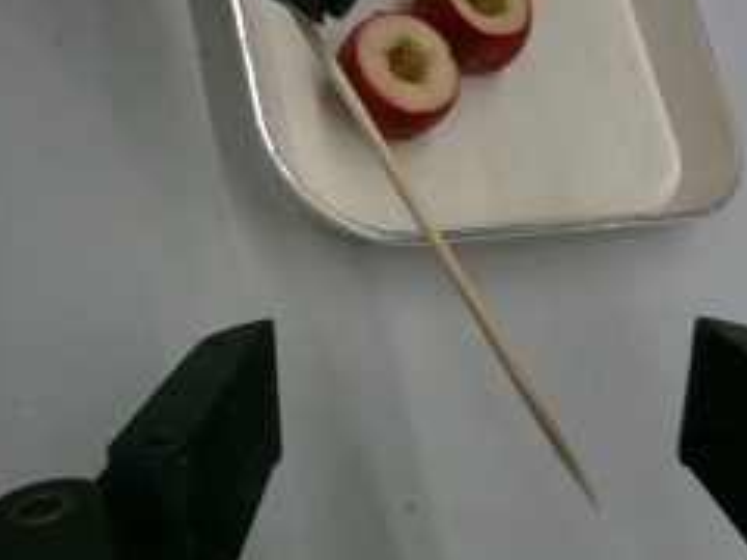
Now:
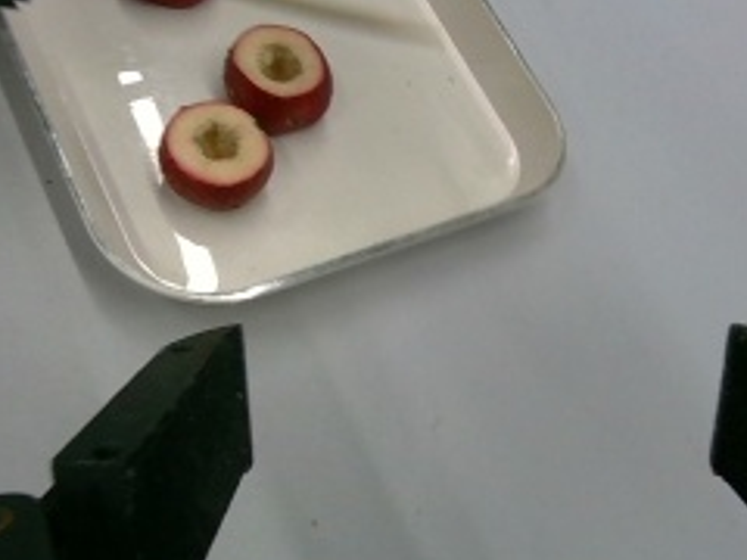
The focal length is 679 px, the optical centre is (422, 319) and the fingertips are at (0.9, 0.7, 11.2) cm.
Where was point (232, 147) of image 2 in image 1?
[416, 71]
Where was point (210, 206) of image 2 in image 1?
[379, 130]
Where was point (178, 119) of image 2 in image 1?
[371, 24]
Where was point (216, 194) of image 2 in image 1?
[393, 118]
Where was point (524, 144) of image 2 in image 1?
[690, 155]
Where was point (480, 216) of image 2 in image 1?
[632, 221]
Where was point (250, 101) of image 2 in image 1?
[442, 26]
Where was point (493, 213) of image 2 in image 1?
[646, 221]
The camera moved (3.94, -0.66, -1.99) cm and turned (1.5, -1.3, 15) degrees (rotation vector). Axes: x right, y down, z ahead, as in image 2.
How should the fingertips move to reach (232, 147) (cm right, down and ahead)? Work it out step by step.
Match in image 1: (416, 71)
Lens distortion: small
Without the rotation = (416, 71) rotated by (-1.5, 1.3, -15) degrees = (370, 99)
Shift in x = 370 - 232 = 138 px
Pixels from centre = 370 - 422 = -52 px
Depth = (focal length * move right - pixels from centre * move ahead) / shift = (679 * 3.94 - (-52) * (-1.99)) / 138 = (2675.26 - 103.48) / 138 = 2571.78 / 138 = 18.6 cm
Right of the camera = (x - centre x) * depth / focal length = (232 - 422) * 18.6 / 679 = -5.2 cm
Down from the camera = (y - centre y) * depth / focal length = (147 - 319) * 18.6 / 679 = -4.7 cm
From the fingertips = (right, down, depth) - fingertips = (-5.2, -4.7, 18.6) - (0.9, 0.7, 11.2) = (-6.1, -5.4, 7.4) cm
Is that point where the fingertips would close? no
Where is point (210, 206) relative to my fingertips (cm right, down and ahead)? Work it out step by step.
Match in image 1: (379, 130)
Lens distortion: small
Without the rotation = (379, 130) rotated by (-1.5, 1.3, -15) degrees = (350, 165)
Shift in x = 350 - 210 = 140 px
Pixels from centre = 350 - 422 = -72 px
Depth = (focal length * move right - pixels from centre * move ahead) / shift = (679 * 3.94 - (-72) * (-1.99)) / 140 = (2675.26 - 143.28) / 140 = 2531.98 / 140 = 18.1 cm
Right of the camera = (x - centre x) * depth / focal length = (210 - 422) * 18.1 / 679 = -5.7 cm
Down from the camera = (y - centre y) * depth / focal length = (206 - 319) * 18.1 / 679 = -3.0 cm
From the fingertips = (right, down, depth) - fingertips = (-5.7, -3.0, 18.1) - (0.9, 0.7, 11.2) = (-6.6, -3.7, 6.9) cm
Is that point where the fingertips would close? no
